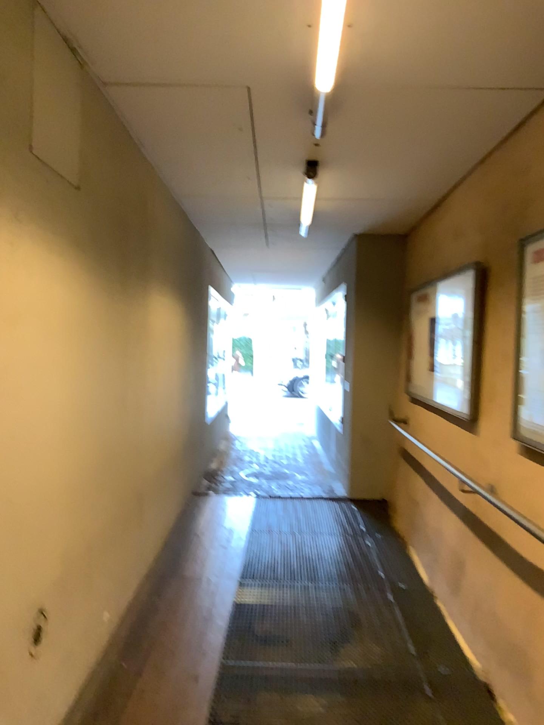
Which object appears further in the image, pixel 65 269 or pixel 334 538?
pixel 334 538

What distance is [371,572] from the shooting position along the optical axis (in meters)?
4.05

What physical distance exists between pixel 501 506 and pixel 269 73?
2210 millimetres

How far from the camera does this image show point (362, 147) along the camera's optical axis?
3184 mm

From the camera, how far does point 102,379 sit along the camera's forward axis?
278 cm

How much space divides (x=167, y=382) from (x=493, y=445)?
7.94 ft

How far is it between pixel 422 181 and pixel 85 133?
87.3 inches

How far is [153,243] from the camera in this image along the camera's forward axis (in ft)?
12.7

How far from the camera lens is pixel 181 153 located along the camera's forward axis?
3402 mm

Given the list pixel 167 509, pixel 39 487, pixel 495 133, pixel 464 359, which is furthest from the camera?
pixel 167 509

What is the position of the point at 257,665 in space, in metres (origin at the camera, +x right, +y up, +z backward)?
(-0.07, -1.43, -2.83)

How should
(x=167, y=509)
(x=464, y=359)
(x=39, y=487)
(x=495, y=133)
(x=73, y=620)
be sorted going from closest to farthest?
(x=39, y=487) < (x=73, y=620) < (x=495, y=133) < (x=464, y=359) < (x=167, y=509)

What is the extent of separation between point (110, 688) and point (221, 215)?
352 cm

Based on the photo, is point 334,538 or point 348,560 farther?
point 334,538

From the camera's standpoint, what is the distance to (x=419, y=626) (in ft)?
10.7

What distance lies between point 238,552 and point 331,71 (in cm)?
322

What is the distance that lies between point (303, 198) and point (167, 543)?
2693mm

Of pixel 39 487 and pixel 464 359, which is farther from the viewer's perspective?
pixel 464 359

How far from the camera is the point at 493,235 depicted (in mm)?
3209

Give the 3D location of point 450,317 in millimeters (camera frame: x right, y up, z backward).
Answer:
(1117, 272, -3812)

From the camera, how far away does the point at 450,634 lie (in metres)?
3.19

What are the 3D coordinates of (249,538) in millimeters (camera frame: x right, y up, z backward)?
(-181, -1350, -4594)

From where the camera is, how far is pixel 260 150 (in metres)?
3.33
